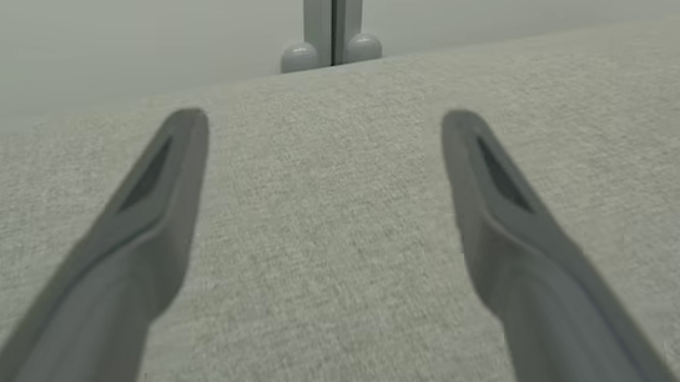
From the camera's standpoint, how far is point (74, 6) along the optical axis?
1.654ft

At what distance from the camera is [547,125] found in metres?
0.26

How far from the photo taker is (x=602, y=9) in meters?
0.69

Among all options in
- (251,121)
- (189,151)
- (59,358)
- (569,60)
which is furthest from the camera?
(569,60)

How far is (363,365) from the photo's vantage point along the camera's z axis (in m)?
0.17

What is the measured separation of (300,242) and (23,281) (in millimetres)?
84

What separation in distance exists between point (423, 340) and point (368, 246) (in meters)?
0.04

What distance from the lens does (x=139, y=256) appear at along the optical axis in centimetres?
7.7

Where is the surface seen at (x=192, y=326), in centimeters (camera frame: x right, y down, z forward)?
(-4.0, 3.6, 17.6)

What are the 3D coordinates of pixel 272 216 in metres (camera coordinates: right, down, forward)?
(-0.023, 0.008, 0.212)

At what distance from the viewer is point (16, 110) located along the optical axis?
54.3cm

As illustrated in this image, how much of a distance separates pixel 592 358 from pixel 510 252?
1.7 cm

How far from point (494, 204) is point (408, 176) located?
146 mm

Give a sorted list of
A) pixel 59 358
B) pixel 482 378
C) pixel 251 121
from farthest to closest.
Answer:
pixel 251 121 > pixel 482 378 > pixel 59 358

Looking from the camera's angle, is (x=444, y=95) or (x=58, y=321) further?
(x=444, y=95)

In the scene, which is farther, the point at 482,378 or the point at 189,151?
the point at 482,378

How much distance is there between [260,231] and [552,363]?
0.483ft

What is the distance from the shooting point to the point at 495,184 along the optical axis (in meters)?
0.09

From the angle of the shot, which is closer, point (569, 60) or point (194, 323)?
point (194, 323)

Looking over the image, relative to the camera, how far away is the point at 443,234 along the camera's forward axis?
0.20 meters

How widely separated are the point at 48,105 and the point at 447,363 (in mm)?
498

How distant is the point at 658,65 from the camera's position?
31.1 centimetres

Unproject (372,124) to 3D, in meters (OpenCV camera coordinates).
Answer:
(0.014, -0.029, 0.264)
